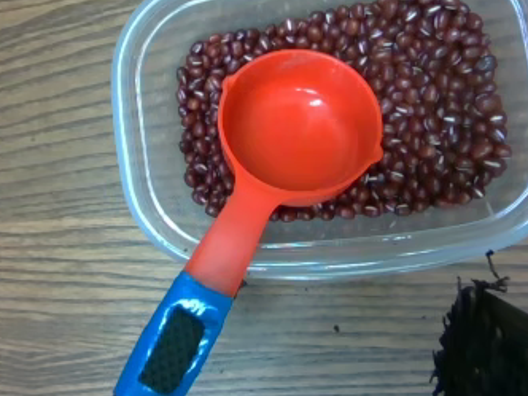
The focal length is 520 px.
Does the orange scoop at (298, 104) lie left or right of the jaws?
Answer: right
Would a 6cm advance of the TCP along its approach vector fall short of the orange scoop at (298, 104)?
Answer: yes
